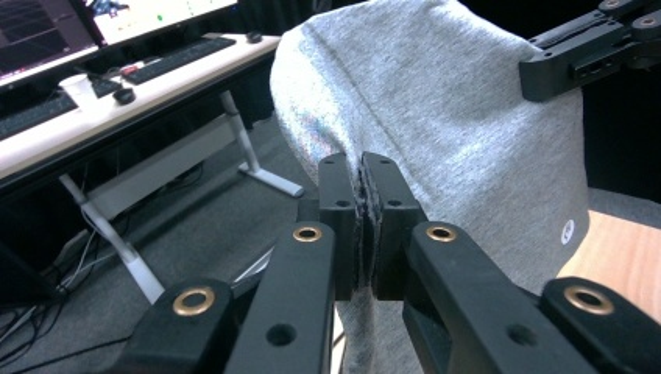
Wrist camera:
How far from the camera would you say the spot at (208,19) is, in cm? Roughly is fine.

approximately 164 cm

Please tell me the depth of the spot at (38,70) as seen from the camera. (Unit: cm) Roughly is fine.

approximately 110 cm

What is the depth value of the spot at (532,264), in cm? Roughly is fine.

approximately 19 cm

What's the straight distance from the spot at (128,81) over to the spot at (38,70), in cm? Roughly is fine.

approximately 26 cm

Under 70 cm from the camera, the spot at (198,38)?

no

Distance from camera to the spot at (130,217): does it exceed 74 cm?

yes

